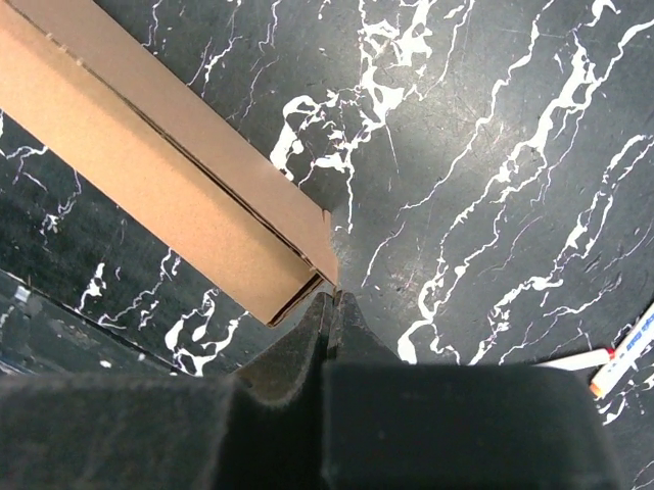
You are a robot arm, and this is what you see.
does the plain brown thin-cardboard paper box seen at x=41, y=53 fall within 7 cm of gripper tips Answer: no
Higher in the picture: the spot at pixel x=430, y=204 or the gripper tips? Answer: the spot at pixel x=430, y=204
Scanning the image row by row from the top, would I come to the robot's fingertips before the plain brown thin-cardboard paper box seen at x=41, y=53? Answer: no
